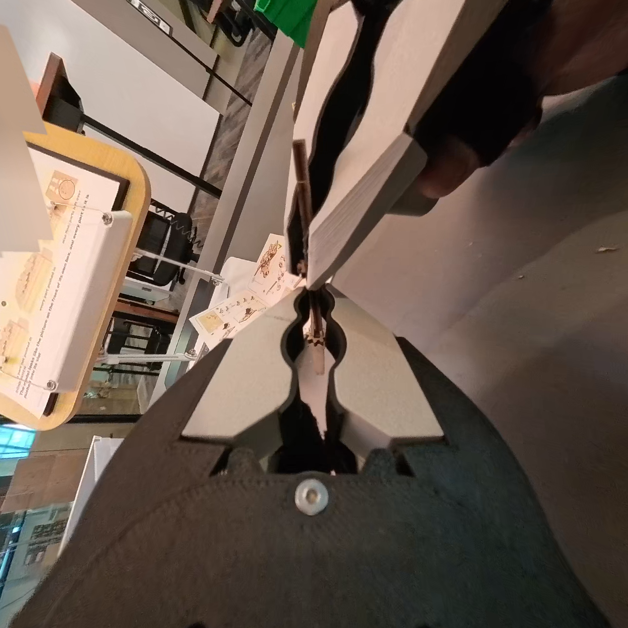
depth to point x=115, y=113 (millimeters) ... 3401
point x=220, y=59 → point x=89, y=105 length (millimeters) ... 2565
point x=220, y=59 camera range (millimeters) ... 4598
